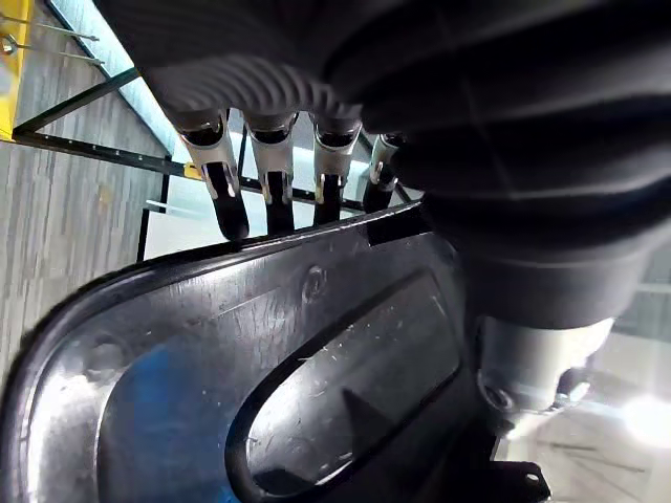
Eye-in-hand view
**Question:** How far is the point at <299, 467> from me, looking through this camera (cm)?
**Answer:** Approx. 13.7cm

**Question:** The point at <445, 428> farther than the point at <145, 63> by (cm)?
**Answer:** Approx. 11.6cm

**Question:** Less than 20cm from the camera: is that where the point at <277, 319> is?
**Answer:** Yes

**Question:** How far does the camera sit from the point at <264, 118> (cm)?
**Answer:** Approx. 10.9cm

**Question:** Depth of the point at <170, 454> from the viewer (cm)?
**Answer:** Approx. 11.1cm

**Question:** Need depth of the point at <188, 82> from the camera. I need it in cm.
**Answer:** Approx. 8.8cm

**Question:** How much is the distance from the point at <445, 428> to the point at <299, 467> (cm)?
**Answer:** Approx. 9.8cm

